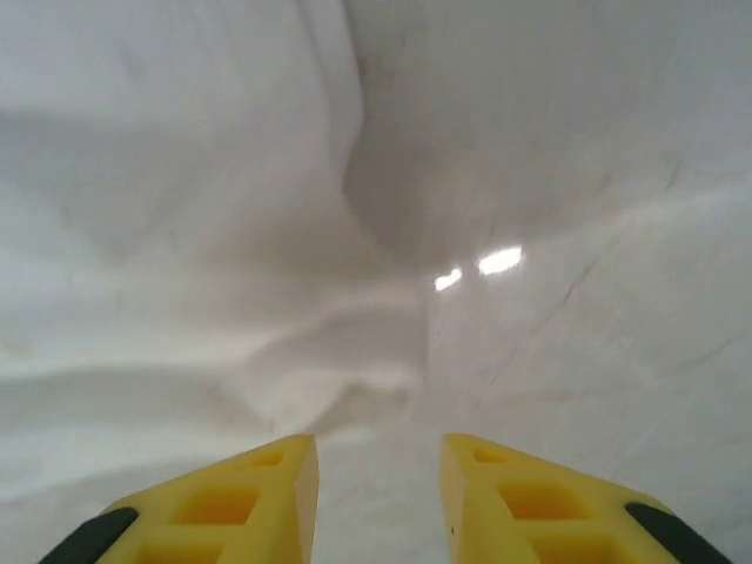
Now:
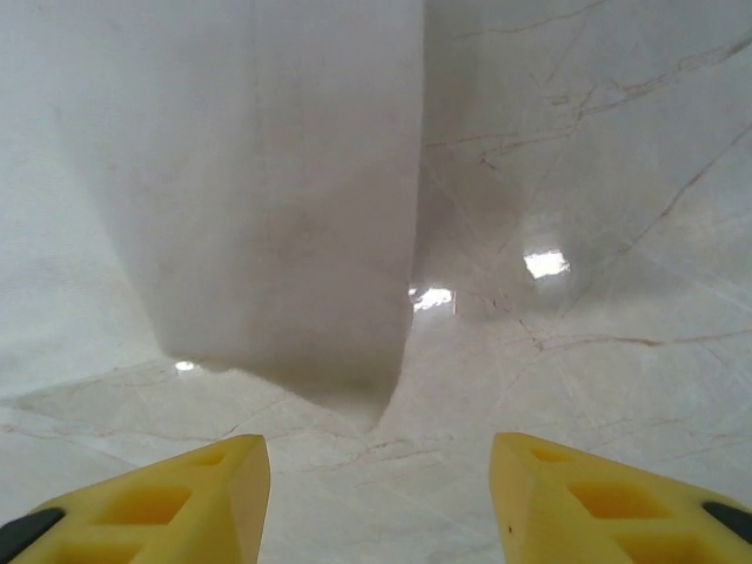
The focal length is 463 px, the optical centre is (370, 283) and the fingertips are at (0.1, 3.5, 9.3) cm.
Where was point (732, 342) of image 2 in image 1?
[622, 393]
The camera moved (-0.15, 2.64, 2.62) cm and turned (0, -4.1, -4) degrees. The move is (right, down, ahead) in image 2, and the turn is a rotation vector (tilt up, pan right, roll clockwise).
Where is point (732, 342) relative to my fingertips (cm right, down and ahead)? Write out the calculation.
Same point in image 1: (622, 393)
Lens distortion: small
Without the rotation = (622, 393) rotated by (0, 4.1, 4) degrees = (658, 417)
Parallax in y = 417 - 342 = 75 px
Pixels from centre = 417 - 283 = 134 px
Depth = (focal length * move down - pixels from centre * move ahead) / parallax = (463 * 2.64 - 134 * 2.62) / 75 = (1222.32 - 351.08) / 75 = 871.24 / 75 = 11.6 cm
Right of the camera = (x - centre x) * depth / focal length = (732 - 370) * 11.6 / 463 = 9.1 cm
Down from the camera = (y - centre y) * depth / focal length = (342 - 283) * 11.6 / 463 = 1.5 cm
From the fingertips = (right, down, depth) - fingertips = (9.1, 1.5, 11.6) - (0.1, 3.5, 9.3) = (9.0, -2.0, 2.3) cm
Would closing now pinch that exact spot? no
